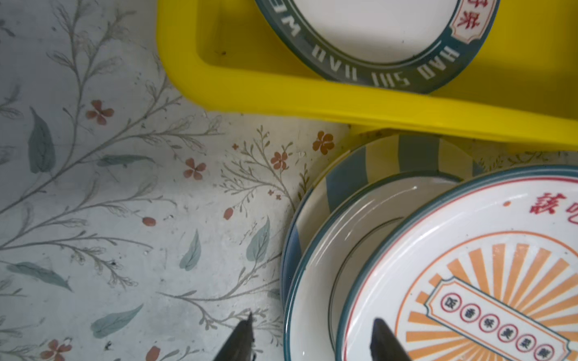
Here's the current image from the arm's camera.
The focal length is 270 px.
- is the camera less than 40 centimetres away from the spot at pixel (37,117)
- Yes.
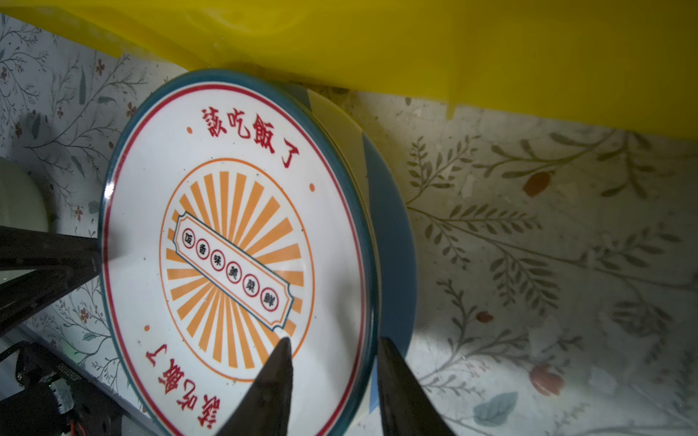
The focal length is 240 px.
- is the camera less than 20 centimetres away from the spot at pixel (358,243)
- Yes.
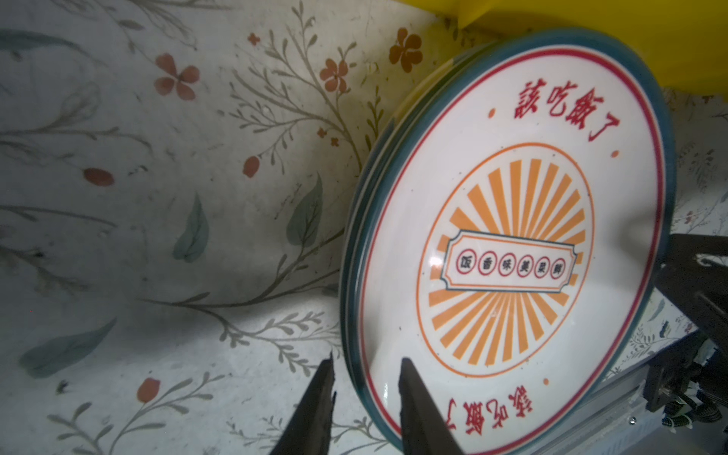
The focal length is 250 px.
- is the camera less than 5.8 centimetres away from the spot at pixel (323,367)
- No.
